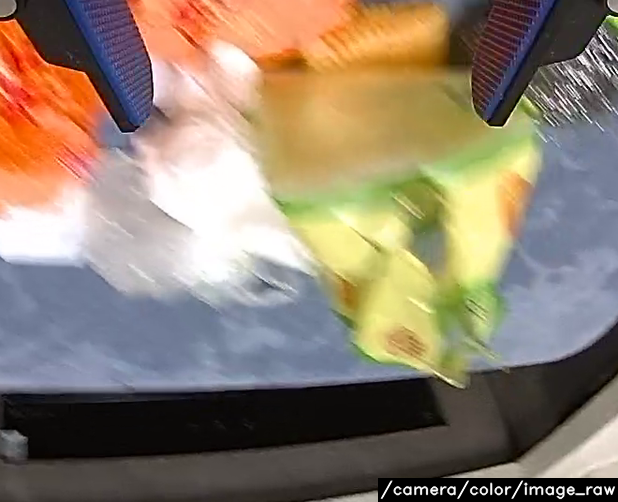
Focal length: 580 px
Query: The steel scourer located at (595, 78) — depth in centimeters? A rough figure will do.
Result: About 21 cm
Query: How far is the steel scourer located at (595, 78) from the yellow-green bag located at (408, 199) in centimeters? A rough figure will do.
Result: About 11 cm
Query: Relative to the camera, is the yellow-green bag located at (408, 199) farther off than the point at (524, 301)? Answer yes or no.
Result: No
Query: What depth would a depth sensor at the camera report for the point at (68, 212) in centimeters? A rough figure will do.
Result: About 24 cm
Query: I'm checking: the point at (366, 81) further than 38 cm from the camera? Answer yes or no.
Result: No
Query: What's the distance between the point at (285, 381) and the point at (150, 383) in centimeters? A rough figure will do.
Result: About 11 cm
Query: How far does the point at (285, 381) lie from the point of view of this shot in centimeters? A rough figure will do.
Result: About 45 cm
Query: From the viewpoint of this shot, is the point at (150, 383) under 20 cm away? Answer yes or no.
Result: No
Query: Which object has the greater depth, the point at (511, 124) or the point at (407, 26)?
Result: The point at (407, 26)
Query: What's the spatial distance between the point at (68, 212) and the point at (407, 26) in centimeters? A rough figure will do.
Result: About 17 cm
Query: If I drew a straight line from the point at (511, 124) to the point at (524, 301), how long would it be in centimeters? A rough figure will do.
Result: About 29 cm
